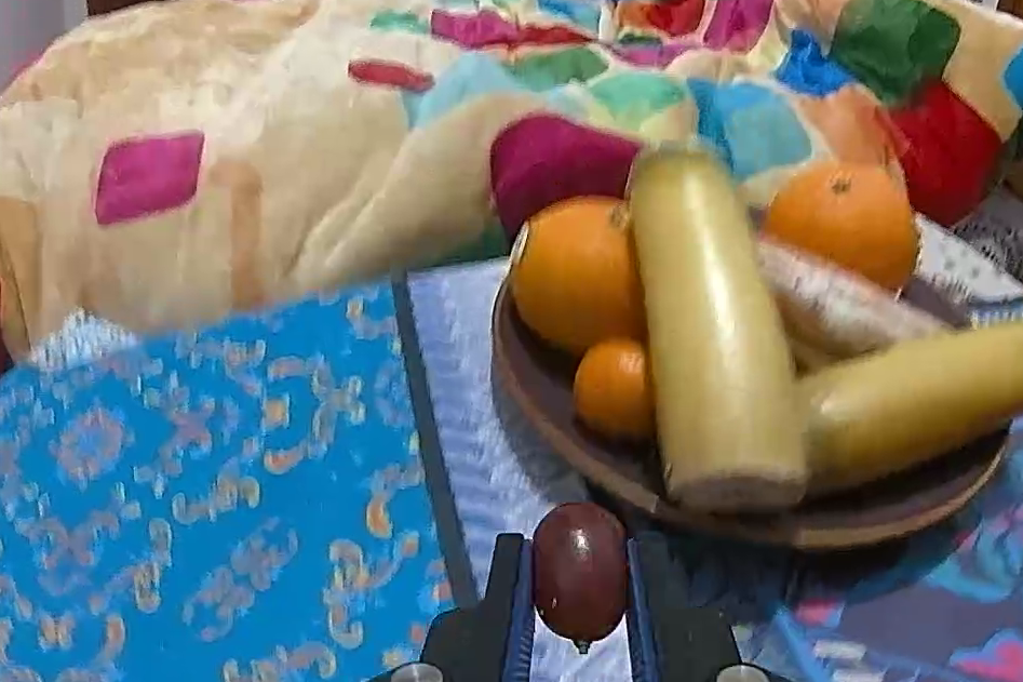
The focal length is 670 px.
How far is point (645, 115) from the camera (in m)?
0.523
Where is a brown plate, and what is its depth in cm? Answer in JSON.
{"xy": [536, 375], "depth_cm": 21.7}
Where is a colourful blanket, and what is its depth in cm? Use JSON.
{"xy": [193, 160], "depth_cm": 40.7}
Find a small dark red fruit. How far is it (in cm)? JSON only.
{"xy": [578, 540], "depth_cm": 11.6}
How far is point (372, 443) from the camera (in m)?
0.209
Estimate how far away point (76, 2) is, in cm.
161.4
